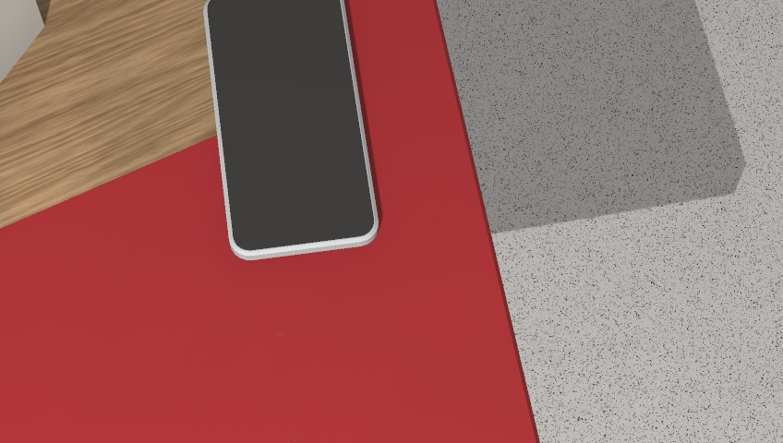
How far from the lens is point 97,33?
0.776 meters

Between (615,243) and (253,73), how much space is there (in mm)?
957

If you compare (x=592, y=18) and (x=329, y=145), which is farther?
(x=592, y=18)

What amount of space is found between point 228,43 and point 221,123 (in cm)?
4.3

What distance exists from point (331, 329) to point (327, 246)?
38 millimetres

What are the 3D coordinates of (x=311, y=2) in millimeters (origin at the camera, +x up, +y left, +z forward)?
(107, 39, 775)

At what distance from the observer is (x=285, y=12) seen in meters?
0.772

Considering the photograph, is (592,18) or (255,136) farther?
(592,18)

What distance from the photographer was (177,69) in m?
0.767

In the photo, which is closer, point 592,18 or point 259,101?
point 259,101

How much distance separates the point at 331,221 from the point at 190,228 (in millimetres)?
66

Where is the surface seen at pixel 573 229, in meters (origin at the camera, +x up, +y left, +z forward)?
(-0.008, -0.191, 1.668)

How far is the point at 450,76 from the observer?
768 millimetres

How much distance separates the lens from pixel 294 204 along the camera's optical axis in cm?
72.9

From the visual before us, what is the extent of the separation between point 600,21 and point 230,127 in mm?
1091

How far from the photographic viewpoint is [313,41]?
76.5 centimetres

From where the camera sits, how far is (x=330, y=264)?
2.380ft

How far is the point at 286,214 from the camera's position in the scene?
28.60 inches

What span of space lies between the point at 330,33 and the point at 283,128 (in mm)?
56

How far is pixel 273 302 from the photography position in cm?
71.7

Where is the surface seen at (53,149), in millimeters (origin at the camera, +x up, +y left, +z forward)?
(34, 159, 748)
